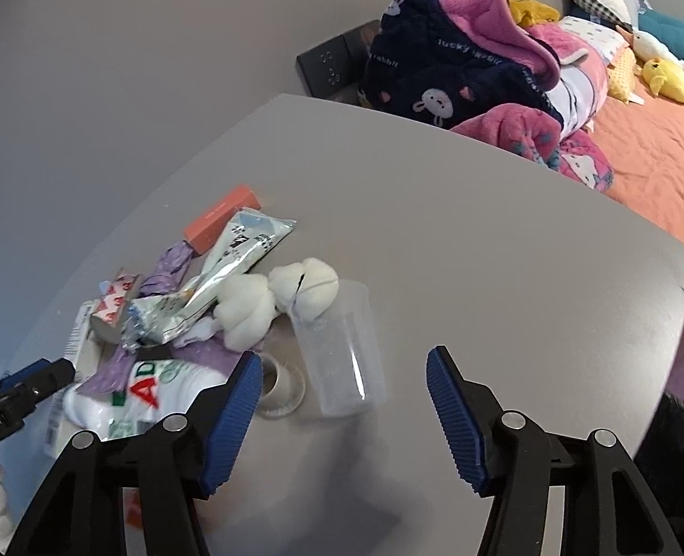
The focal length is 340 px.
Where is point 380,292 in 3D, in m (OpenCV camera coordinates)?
(0.022, 0.008, 0.193)

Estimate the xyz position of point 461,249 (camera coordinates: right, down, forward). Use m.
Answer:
(0.072, -0.017, 0.193)

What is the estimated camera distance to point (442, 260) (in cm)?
19.3

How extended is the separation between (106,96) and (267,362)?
1.121 ft

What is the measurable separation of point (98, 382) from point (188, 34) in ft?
1.21

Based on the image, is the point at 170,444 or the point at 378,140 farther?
the point at 378,140

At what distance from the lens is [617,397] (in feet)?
0.38

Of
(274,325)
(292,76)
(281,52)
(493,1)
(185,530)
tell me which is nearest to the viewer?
(185,530)

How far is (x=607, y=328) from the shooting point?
0.451ft

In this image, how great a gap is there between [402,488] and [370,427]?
0.03m

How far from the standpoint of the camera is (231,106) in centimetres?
37.5

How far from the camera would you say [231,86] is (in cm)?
36.0

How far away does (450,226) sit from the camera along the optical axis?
0.670ft

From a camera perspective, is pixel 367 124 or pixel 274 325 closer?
pixel 274 325

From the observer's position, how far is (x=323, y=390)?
16.2 centimetres

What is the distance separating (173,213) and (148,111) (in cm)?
13.5

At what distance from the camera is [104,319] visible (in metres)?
0.19
